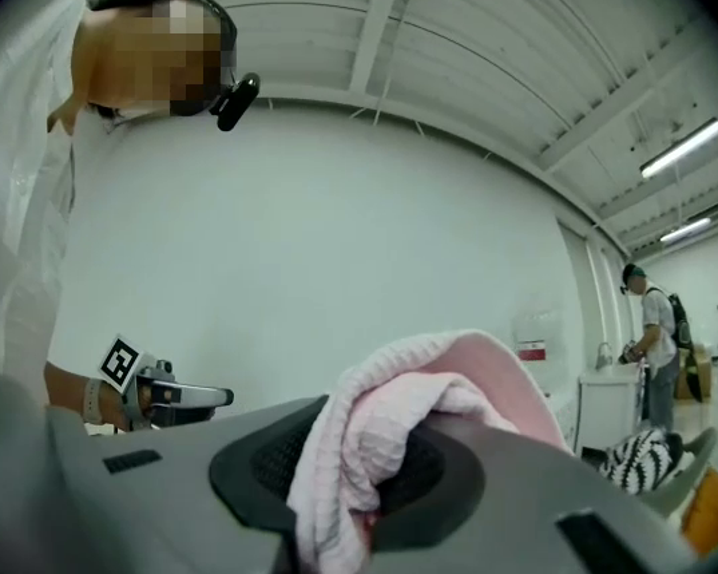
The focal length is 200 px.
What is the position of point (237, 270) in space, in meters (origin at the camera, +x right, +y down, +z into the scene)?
(-0.519, -0.075, 0.782)

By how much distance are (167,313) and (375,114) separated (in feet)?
5.87

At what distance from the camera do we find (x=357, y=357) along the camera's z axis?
2.591 feet

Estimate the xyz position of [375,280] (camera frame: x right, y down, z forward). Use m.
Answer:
(0.072, -0.031, 0.907)

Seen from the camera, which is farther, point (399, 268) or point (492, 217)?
point (492, 217)

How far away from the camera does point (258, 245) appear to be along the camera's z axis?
0.83 meters

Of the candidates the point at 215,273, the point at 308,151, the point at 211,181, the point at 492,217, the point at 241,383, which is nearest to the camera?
the point at 241,383

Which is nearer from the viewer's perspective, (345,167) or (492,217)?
(345,167)

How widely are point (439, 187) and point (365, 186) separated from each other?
0.50 metres

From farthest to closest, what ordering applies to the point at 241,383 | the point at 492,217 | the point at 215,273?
the point at 492,217 > the point at 215,273 > the point at 241,383

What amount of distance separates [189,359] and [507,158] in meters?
2.57

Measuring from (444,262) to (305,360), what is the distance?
83.0cm

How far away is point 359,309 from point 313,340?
0.23 metres

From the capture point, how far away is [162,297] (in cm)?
66.3

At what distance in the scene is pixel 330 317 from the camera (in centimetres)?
81.5

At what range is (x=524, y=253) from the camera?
124.4cm

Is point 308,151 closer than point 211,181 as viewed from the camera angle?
No

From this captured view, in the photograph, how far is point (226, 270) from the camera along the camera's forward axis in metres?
0.77

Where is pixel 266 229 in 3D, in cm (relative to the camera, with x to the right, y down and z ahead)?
(-42.1, -27.0, 86.4)

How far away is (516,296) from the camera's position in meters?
1.10

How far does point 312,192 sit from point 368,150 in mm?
517

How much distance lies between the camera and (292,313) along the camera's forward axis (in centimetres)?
78.5

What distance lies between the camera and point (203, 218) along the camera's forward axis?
0.81m
